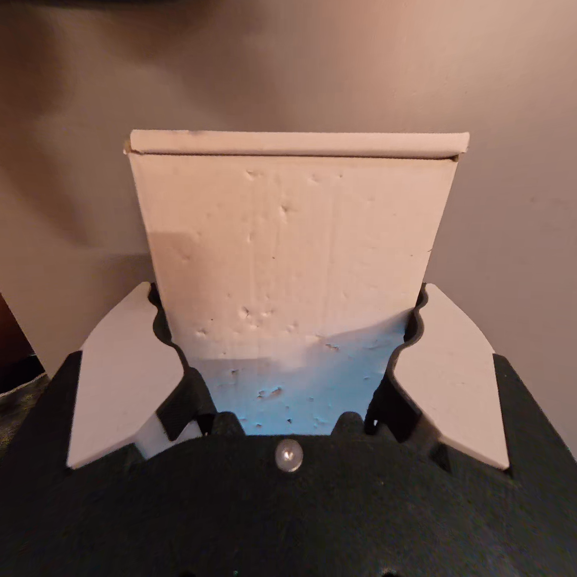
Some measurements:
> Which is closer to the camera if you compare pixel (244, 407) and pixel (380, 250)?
Pixel (380, 250).
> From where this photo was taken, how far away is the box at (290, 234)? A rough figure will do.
Roughly 3 in.
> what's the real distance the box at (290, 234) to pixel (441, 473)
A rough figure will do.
Roughly 3 in.
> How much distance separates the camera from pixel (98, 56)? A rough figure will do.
Roughly 4 in.
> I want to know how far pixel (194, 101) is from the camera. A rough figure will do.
Roughly 4 in.
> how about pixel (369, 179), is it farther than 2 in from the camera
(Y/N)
Y.
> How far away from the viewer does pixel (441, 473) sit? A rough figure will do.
Roughly 2 in.
